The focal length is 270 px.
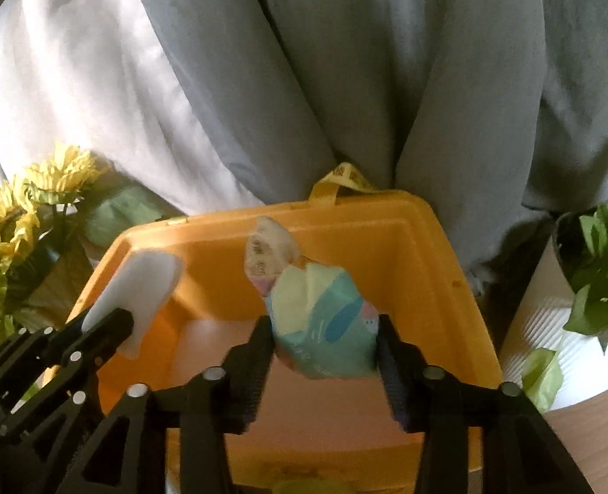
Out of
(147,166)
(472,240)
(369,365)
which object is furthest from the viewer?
(147,166)

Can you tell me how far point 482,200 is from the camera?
176 millimetres

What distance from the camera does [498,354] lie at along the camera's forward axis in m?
0.22

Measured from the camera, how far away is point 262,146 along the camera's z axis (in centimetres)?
20.8

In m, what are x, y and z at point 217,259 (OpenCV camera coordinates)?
(-0.080, 0.011, 0.242)

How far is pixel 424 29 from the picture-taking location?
0.425ft

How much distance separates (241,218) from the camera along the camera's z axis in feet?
0.72

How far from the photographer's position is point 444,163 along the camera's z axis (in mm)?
167

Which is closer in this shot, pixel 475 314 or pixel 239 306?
pixel 475 314

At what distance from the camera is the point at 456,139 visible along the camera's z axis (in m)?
0.15

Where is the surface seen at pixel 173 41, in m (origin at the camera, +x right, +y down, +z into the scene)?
(-0.104, -0.157, 0.146)

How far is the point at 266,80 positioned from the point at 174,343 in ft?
0.95

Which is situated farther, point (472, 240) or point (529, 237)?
point (529, 237)

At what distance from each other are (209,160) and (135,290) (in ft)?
0.65

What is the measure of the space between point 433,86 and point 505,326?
0.861ft

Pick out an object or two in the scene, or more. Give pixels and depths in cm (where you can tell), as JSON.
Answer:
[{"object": "yellow strap", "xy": [345, 181], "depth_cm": 19.2}, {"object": "orange plastic bin", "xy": [407, 211], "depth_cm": 19.8}, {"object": "pastel soft packet", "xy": [323, 317], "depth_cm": 9.8}, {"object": "white ribbed pot", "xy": [538, 343]}, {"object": "blurred white soft cloth", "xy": [143, 282]}]

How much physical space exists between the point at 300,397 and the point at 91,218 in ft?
0.92

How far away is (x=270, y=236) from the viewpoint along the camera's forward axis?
11.3 cm
